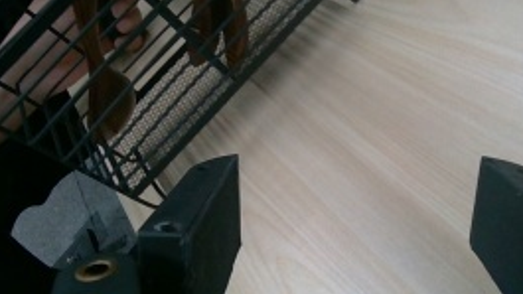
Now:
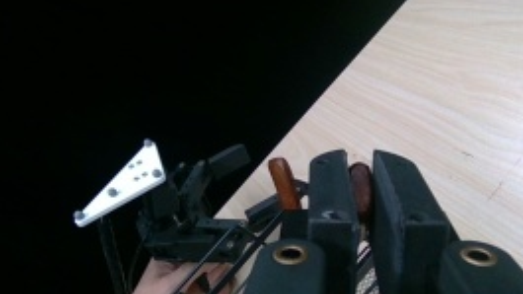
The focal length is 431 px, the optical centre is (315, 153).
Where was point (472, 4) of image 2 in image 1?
out of view
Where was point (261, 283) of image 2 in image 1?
on the gripper
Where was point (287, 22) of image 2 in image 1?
out of view
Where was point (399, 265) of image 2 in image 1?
on the gripper
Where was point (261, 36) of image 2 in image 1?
out of view
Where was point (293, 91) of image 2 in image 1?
out of view
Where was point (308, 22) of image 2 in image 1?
out of view
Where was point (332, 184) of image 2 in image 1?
on the gripper
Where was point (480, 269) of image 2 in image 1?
on the gripper
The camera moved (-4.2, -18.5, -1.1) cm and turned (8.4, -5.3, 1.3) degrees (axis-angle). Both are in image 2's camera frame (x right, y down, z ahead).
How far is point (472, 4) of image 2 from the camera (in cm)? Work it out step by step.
In image 1: out of view, so can't triangulate
Depth by eye: about 49.2 cm
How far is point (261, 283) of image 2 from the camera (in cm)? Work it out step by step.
In image 1: it moves with the camera, so can't triangulate
Depth by eye: about 6.4 cm
